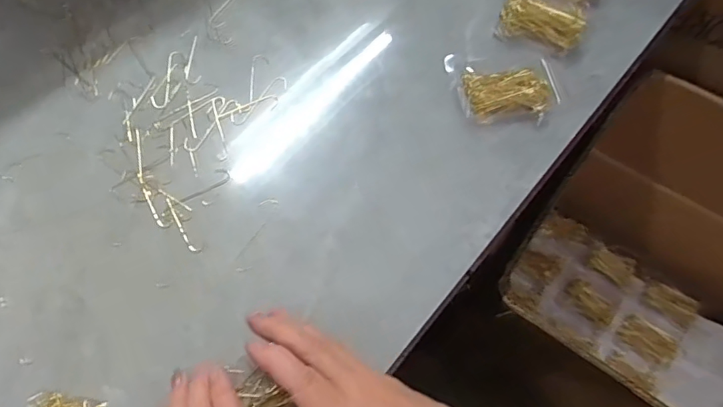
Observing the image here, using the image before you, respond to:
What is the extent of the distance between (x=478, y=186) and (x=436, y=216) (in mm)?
47

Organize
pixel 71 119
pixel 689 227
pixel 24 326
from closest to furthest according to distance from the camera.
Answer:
pixel 24 326 < pixel 71 119 < pixel 689 227

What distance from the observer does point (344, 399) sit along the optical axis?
298 millimetres

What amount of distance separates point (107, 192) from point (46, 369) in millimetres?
139

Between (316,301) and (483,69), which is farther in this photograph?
(483,69)

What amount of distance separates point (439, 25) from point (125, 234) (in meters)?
0.34

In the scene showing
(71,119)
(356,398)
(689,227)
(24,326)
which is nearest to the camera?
(356,398)

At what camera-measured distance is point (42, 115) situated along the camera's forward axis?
425mm

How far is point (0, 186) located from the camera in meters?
0.39

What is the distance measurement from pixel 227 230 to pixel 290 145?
3.53 inches

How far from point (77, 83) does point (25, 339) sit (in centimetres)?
22.8

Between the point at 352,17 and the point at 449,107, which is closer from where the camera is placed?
the point at 449,107

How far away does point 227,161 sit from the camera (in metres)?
0.42

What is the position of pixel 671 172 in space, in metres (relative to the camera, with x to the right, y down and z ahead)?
(0.387, -0.039, 0.703)

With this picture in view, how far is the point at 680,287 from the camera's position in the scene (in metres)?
0.83

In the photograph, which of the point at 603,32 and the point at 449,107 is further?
the point at 603,32

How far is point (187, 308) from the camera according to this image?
366mm

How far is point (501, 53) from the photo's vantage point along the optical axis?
1.630 feet

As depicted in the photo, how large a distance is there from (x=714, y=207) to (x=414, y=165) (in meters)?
0.48

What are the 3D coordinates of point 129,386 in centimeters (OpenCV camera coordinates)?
(-16.1, 12.7, 34.1)

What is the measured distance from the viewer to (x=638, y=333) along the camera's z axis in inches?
31.24

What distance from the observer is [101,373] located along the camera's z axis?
1.127 ft

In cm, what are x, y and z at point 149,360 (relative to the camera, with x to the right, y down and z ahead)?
(-15.0, 11.1, 34.9)
